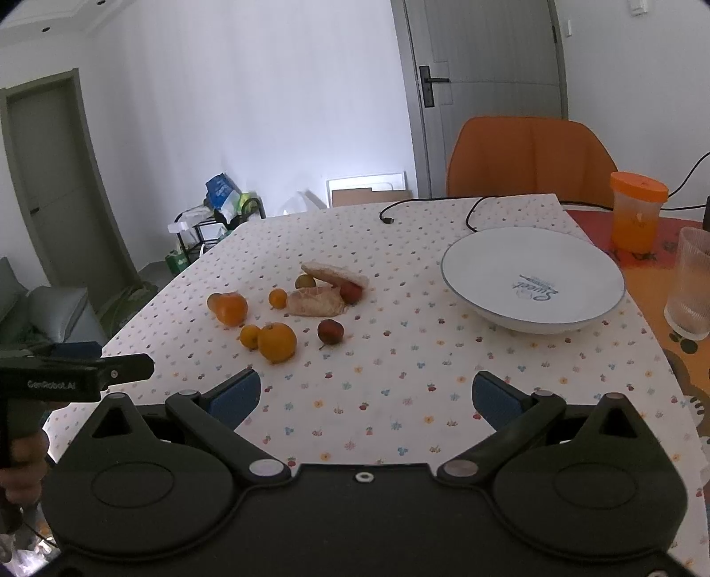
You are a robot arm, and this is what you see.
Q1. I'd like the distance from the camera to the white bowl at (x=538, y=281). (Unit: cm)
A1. 35.1 cm.

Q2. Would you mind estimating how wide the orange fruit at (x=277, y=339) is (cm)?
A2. 3.8 cm.

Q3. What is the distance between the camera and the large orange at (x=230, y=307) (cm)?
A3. 36.9 cm.

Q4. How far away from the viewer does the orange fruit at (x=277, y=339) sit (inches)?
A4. 12.0 in.

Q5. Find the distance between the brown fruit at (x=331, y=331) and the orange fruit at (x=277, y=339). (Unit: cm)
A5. 5.3 cm.

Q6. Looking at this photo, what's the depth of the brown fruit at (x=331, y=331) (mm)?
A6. 317 mm.

